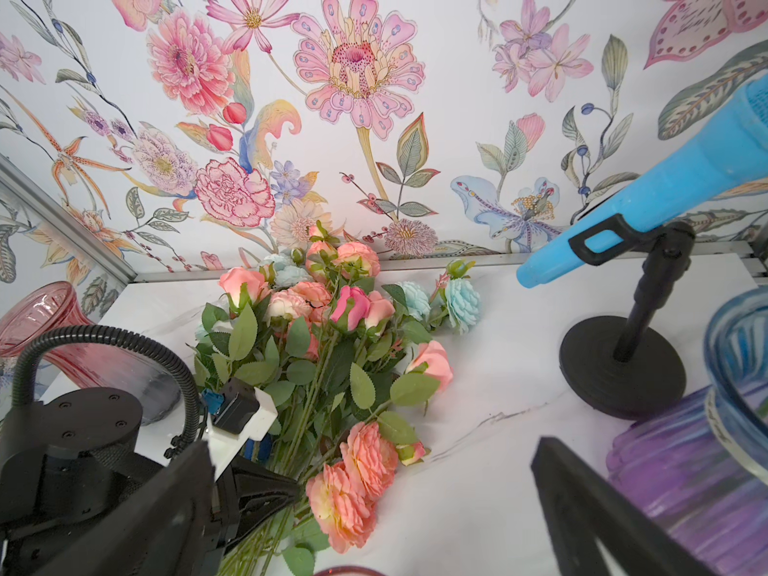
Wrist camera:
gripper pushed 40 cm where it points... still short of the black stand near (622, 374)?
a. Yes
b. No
b. No
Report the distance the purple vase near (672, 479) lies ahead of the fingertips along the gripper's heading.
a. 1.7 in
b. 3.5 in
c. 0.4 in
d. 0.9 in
b. 3.5 in
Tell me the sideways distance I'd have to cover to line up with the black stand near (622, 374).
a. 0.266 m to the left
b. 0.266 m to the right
b. 0.266 m to the right
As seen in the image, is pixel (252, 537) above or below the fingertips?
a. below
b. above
a. below
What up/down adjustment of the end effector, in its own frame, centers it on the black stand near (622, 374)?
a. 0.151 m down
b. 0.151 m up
a. 0.151 m down
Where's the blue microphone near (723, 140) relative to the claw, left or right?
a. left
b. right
b. right
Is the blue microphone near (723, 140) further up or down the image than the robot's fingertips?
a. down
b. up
b. up
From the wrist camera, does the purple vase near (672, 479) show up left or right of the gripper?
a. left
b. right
b. right
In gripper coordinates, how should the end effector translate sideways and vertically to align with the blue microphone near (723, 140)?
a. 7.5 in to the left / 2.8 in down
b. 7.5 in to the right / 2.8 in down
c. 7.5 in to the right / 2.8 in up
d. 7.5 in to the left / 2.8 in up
c. 7.5 in to the right / 2.8 in up
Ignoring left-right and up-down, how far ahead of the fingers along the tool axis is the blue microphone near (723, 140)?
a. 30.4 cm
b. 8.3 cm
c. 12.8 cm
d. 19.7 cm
c. 12.8 cm
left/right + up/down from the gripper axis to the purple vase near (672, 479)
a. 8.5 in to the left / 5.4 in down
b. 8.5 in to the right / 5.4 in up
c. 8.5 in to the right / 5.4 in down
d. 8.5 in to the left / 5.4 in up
c. 8.5 in to the right / 5.4 in down
